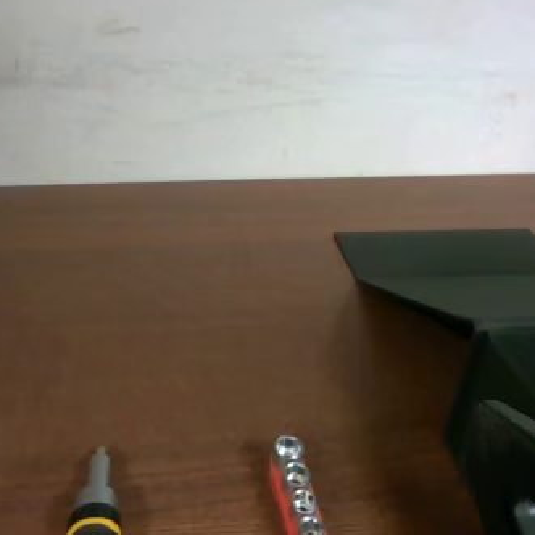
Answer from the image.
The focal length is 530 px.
Required end-effector translation to the screwdriver, in mm? Format: JSON Use signs: + is right and up and forward.
=> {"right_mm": -60, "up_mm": -144, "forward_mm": 97}
